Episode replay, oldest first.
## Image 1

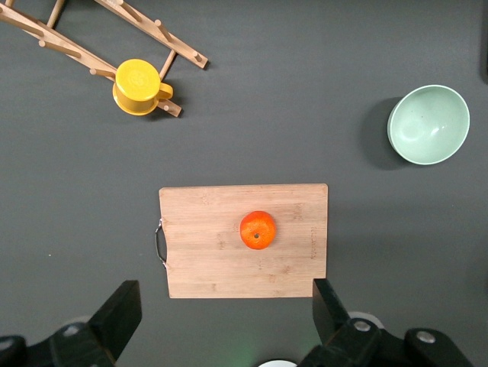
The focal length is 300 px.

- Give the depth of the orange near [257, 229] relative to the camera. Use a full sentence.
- Relative to the camera, the orange near [257, 229] sits at a depth of 53 centimetres.
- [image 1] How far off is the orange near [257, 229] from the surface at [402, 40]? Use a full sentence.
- The distance separating the surface at [402, 40] and the orange near [257, 229] is roughly 43 centimetres.
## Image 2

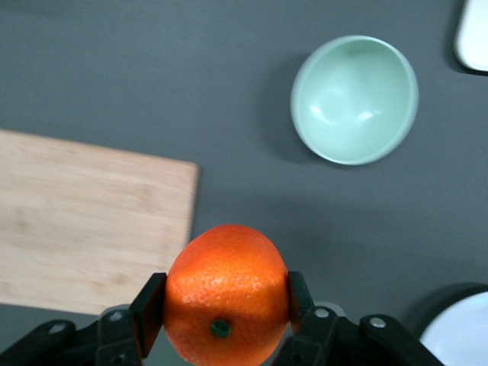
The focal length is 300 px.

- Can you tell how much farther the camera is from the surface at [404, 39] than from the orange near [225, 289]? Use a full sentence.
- Along the viewing axis, the surface at [404, 39] lies beyond the orange near [225, 289] by 23 centimetres.
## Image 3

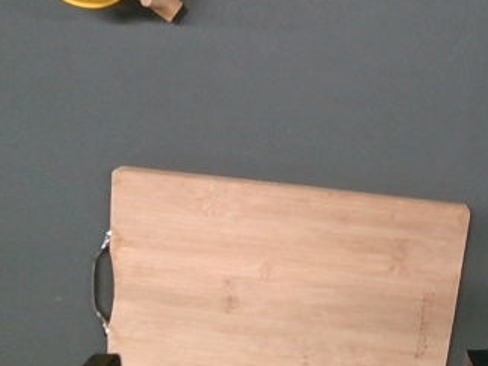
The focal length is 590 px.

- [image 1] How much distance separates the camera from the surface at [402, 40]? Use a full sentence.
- Measured from the camera, the surface at [402, 40] is 53 centimetres away.
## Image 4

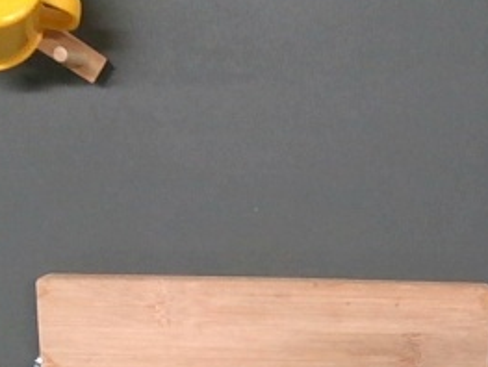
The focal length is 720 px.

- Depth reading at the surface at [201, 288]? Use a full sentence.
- The range from the camera to the surface at [201, 288] is 52 centimetres.
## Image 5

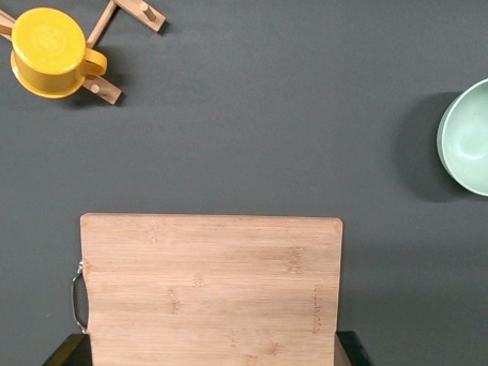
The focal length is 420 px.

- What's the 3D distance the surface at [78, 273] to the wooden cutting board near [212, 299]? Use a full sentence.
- Taking depth into account, the surface at [78, 273] and the wooden cutting board near [212, 299] are 18 centimetres apart.
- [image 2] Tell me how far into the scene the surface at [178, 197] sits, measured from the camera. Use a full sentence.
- The camera's distance to the surface at [178, 197] comes out to 38 centimetres.
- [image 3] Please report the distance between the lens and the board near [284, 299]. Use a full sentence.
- Looking through the camera, the board near [284, 299] is about 56 centimetres away.
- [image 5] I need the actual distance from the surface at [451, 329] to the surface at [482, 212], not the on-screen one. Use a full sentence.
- The distance separating the surface at [451, 329] and the surface at [482, 212] is roughly 16 centimetres.
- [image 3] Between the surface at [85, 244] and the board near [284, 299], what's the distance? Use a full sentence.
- The direct distance between the surface at [85, 244] and the board near [284, 299] works out to 20 centimetres.
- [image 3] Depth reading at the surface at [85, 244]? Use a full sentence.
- The camera depth at the surface at [85, 244] is 59 centimetres.
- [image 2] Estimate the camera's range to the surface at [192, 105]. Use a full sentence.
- The distance from the camera to the surface at [192, 105] is 36 centimetres.
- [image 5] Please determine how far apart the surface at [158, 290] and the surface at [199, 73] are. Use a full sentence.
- The segment joining the surface at [158, 290] and the surface at [199, 73] has a length of 28 centimetres.
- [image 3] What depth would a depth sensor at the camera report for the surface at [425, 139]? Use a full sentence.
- The surface at [425, 139] has a depth from the camera of 51 centimetres.
